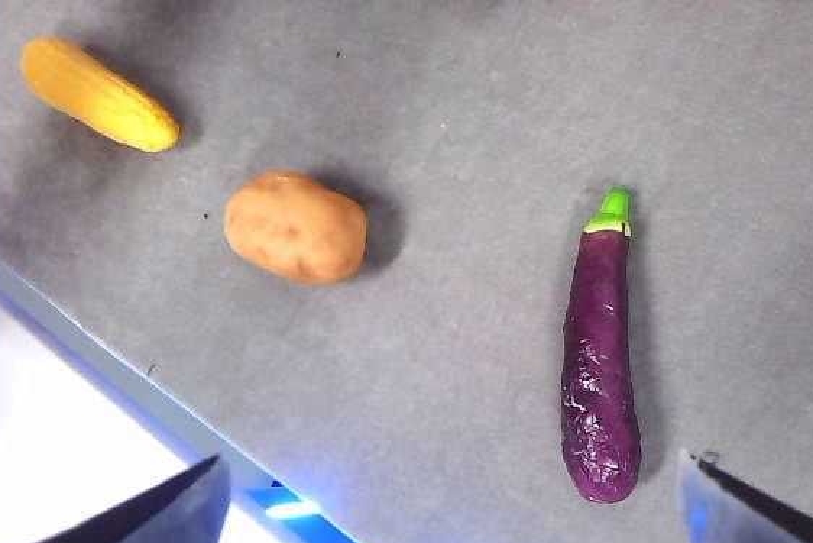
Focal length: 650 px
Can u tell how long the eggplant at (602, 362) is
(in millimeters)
Roughly 154 millimeters.
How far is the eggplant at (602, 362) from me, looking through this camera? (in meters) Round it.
Close to 0.34 meters.
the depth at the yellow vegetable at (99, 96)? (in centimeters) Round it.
The depth is 43 centimeters.
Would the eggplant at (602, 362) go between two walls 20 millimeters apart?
no
